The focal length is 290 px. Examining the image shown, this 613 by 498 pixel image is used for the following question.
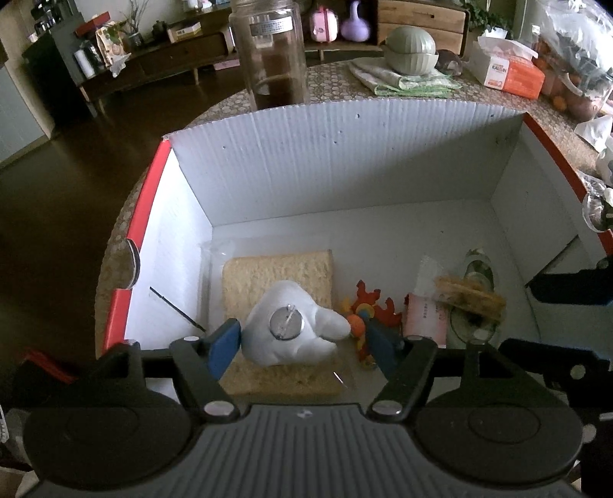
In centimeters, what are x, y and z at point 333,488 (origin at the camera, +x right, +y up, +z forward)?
(0.5, -3.8, 3.5)

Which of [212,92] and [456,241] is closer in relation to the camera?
[456,241]

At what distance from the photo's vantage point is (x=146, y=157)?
48.13 inches

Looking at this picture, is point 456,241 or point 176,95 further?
point 176,95

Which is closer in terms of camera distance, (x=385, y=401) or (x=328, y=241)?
(x=385, y=401)

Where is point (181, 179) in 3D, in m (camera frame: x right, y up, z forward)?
(-0.090, 0.056, 0.194)

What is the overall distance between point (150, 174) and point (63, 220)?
5.026 ft

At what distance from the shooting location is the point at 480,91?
36.8cm

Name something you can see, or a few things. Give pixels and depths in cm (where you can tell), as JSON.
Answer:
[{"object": "tan sponge", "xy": [268, 272], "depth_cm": 20.0}, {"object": "white cardboard box", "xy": [345, 153], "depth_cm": 19.9}, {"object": "pink packet", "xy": [425, 318], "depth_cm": 17.0}, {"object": "tall glass jar", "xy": [274, 54]}, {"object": "orange-red toy", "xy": [368, 307], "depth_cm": 18.8}, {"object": "orange tissue box", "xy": [510, 73], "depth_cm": 33.0}]

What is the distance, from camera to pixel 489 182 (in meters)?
0.220

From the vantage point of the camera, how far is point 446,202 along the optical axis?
0.800 feet

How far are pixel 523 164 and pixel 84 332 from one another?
48.59 inches

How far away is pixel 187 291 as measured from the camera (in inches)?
7.39

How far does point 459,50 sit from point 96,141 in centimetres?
232.6

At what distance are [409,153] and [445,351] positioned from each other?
6.26 inches

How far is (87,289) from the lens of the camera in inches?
35.14

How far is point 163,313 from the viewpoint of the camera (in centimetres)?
15.0

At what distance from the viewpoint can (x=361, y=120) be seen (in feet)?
0.576
